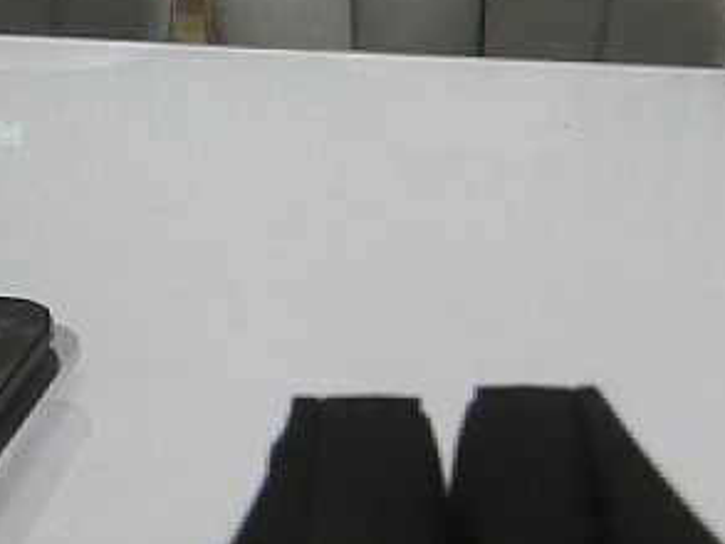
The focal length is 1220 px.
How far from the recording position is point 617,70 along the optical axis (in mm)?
854

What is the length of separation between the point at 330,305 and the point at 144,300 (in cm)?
8.4

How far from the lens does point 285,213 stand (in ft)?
2.109

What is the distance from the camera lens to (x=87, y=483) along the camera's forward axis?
44.4cm

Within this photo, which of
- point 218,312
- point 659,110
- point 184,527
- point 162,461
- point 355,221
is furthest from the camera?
point 659,110

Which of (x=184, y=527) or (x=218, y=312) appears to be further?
(x=218, y=312)

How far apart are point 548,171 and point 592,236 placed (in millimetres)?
82

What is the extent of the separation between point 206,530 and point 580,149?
38.7 centimetres

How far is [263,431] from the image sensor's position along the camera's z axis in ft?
1.549

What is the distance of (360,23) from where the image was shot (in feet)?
3.782

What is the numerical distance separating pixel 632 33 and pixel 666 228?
19.41 inches

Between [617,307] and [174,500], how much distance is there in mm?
227

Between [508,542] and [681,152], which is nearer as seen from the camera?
[508,542]

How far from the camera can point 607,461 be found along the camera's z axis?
10.4cm

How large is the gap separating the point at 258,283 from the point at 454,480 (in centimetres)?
47.2

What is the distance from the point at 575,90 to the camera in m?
0.817

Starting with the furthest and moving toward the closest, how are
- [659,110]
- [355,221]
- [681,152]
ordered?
[659,110] > [681,152] > [355,221]

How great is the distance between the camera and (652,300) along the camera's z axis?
563 mm

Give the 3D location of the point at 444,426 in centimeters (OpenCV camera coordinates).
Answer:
(3.1, 5.9, 47.3)

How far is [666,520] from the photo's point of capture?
0.307 ft

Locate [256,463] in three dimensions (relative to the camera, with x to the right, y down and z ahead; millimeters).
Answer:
(-38, 69, 453)

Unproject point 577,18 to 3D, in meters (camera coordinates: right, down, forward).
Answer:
(0.201, -0.236, 1.115)

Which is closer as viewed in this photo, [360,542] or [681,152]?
[360,542]
